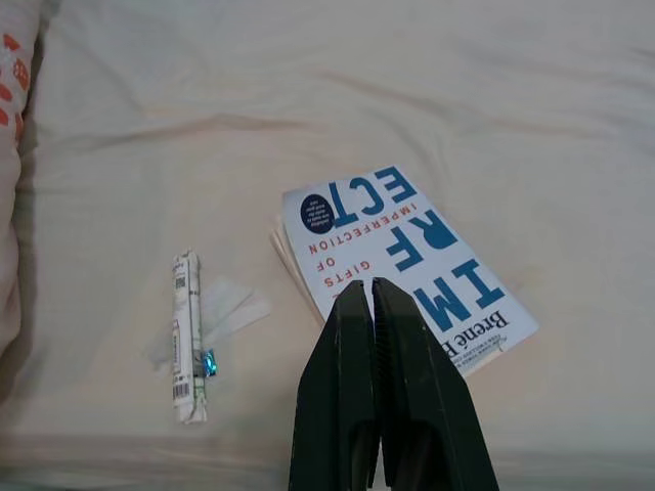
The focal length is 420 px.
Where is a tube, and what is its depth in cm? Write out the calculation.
Position in the image: (188, 351)
Edges: (182, 255), (190, 423)
Apparent size = √((190 − 182)² + (423 − 255)²) = 168 px
Real size ≈ 14.9 cm
Distance = focal length × real size ÷ apparent size = 420 × 14.9 ÷ 168 = 37.2 cm
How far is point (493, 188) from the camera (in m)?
0.402
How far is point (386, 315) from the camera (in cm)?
8.7
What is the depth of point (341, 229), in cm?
36.8
